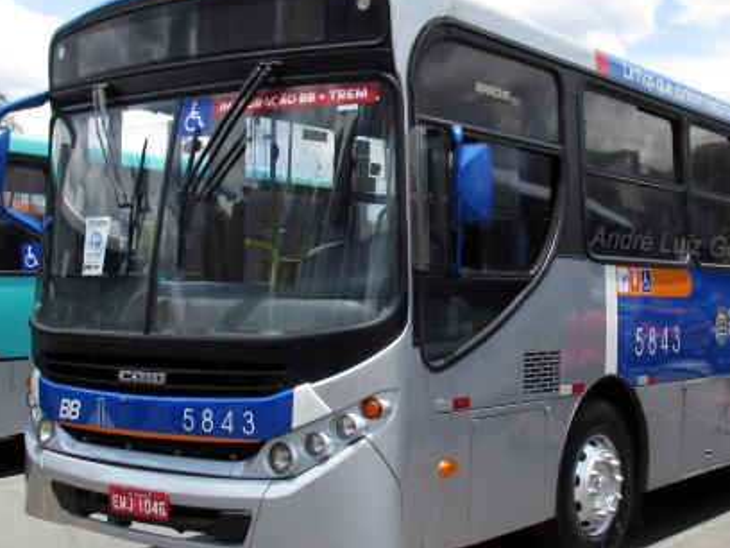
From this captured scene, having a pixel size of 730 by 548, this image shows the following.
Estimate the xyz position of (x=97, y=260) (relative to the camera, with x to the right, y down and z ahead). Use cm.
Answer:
(-142, -7, 572)

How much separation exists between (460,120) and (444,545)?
6.97ft

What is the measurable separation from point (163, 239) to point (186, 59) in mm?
960

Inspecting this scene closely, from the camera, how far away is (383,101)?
4.99 meters

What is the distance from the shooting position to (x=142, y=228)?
546cm

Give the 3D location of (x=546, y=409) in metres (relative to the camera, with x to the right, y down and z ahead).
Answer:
(1.03, 0.76, 5.91)

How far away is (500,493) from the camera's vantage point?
5.52 m

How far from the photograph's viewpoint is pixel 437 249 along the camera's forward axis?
5081 millimetres

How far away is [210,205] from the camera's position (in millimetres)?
5236

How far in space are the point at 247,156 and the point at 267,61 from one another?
48 centimetres

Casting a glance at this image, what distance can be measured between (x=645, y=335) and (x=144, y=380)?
11.1 feet

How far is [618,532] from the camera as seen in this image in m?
6.67

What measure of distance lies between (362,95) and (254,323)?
1.19m

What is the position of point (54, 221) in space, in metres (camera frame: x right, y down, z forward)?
(-1.76, -0.30, 6.13)

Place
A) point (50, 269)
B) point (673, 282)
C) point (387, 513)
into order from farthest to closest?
point (673, 282) → point (50, 269) → point (387, 513)

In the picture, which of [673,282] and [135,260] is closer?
[135,260]

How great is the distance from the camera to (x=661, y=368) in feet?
23.3

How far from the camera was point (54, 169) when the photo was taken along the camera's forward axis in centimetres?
623

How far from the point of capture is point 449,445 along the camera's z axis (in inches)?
203

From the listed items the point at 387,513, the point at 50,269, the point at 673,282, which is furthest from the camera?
the point at 673,282

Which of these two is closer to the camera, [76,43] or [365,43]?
[365,43]

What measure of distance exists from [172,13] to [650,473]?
417 cm

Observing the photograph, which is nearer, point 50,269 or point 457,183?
point 457,183
